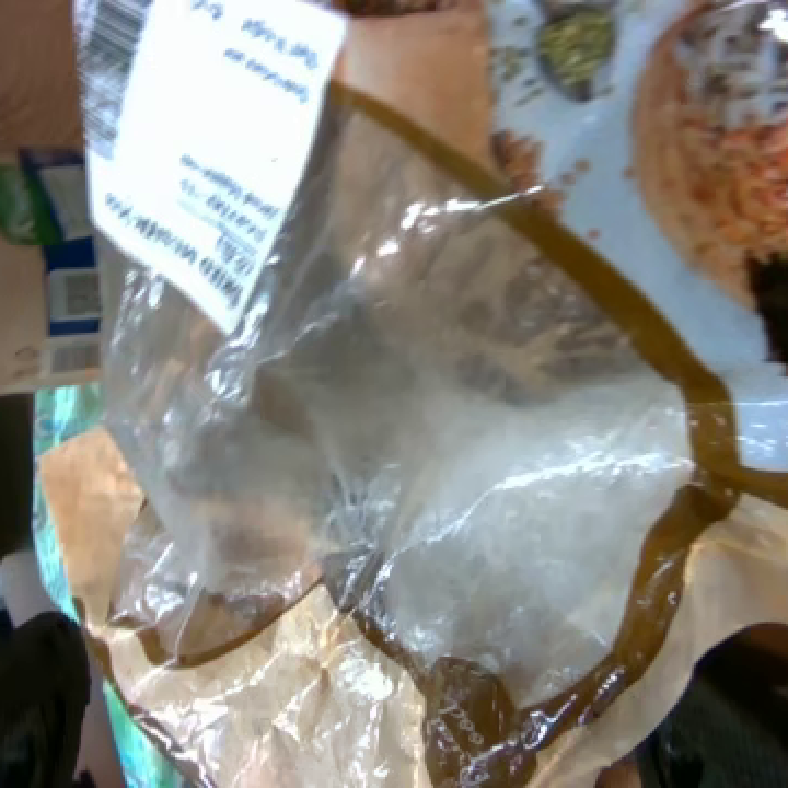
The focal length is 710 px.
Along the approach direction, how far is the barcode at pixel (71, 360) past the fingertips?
Moving straight along its axis, the tool tip reaches the level of the barcode at pixel (71, 360) after 3.9 in.
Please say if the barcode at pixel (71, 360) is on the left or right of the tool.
From the hand's current position, the barcode at pixel (71, 360) is to the left.
